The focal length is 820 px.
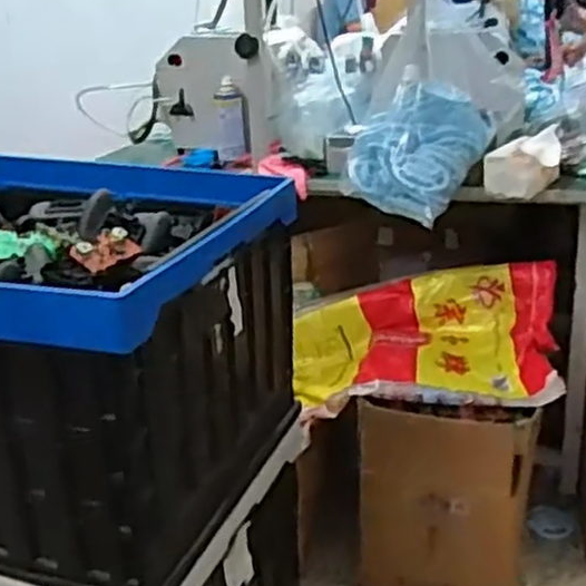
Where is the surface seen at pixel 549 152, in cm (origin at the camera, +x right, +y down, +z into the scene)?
(44.9, -24.7, 144.1)

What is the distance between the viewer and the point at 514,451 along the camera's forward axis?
4.677ft

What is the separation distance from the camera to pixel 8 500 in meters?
1.05

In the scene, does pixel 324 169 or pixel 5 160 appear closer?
pixel 5 160

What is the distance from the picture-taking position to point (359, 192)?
5.033 ft

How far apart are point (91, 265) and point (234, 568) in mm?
510

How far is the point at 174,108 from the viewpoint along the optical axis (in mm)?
1822

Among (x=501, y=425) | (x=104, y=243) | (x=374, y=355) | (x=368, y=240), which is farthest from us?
(x=368, y=240)

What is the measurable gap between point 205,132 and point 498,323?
2.453 feet

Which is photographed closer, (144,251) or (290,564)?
(144,251)

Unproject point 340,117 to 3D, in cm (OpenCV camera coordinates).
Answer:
(10.1, -37.4, 174.0)

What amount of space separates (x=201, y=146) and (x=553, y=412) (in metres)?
0.94

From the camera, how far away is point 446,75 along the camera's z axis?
148.5 cm

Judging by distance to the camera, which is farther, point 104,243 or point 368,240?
point 368,240

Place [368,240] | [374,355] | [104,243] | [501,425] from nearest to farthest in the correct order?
1. [104,243]
2. [501,425]
3. [374,355]
4. [368,240]

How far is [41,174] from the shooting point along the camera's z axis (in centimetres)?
146.5

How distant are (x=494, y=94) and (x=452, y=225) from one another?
1077mm

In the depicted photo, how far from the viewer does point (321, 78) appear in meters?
1.73

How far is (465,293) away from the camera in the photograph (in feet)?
5.44

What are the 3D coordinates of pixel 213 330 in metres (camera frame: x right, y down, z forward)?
(-0.106, 0.049, 1.103)

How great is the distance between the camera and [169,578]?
1029 mm

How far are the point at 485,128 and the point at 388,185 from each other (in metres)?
0.22

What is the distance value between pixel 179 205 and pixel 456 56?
590mm
